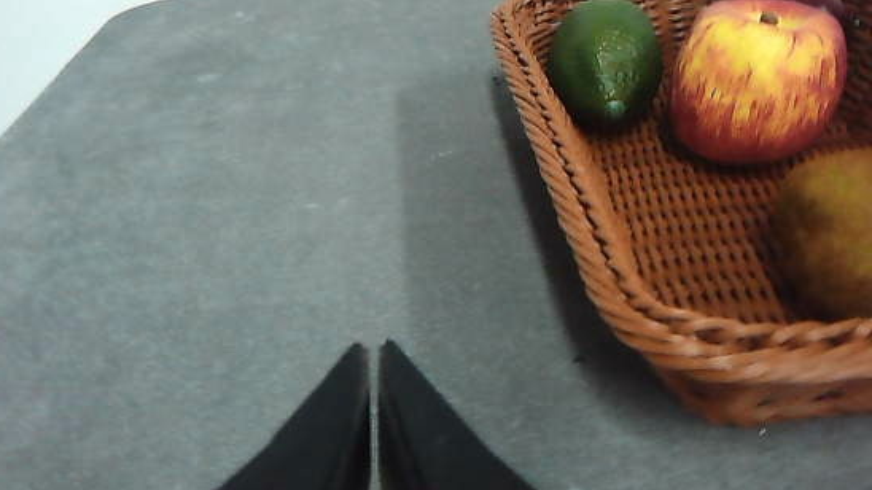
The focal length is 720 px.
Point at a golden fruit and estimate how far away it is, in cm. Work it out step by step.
Position in the image: (828, 231)
Opposite edges: (821, 151), (821, 311)
Size in the image = 311 - 151 = 160 px
Actual size: about 5.7 cm
Depth = focal length * actual size / size in the image = 720 * 5.7 / 160 = 25.6 cm
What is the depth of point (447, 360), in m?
0.275
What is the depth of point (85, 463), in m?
0.256
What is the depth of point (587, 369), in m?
0.263
